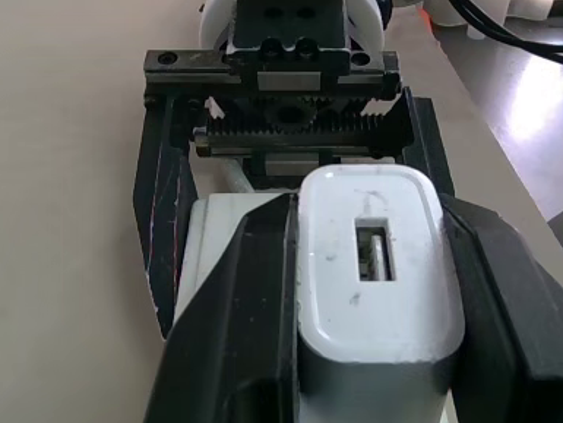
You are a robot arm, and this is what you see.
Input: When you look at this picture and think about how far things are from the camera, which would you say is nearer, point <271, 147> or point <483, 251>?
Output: point <483, 251>
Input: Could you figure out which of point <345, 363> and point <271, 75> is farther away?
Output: point <271, 75>
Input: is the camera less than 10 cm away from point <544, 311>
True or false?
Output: true
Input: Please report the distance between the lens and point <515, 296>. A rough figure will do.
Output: 7 cm
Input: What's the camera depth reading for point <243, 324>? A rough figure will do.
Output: 7 cm
